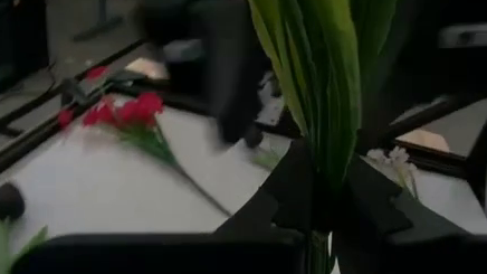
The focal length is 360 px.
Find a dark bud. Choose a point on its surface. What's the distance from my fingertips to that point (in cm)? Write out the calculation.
Where the fingertips would meet: at (324, 164), depth ≈ 11.0 cm
Dark bud: at (6, 199), depth ≈ 40.5 cm
Forward = object depth − fingertip depth = 40.5 − 11.0 = 29.5 cm
Right of the fingertips ≈ -33.2 cm
Down from the fingertips ≈ 9.3 cm
Distance = √(forward² + right² + down²) = √(29.5² + (-33.2)² + 9.3²) = 45.4 cm
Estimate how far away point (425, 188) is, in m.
0.651
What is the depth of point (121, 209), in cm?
46.3
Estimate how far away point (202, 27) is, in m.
0.171
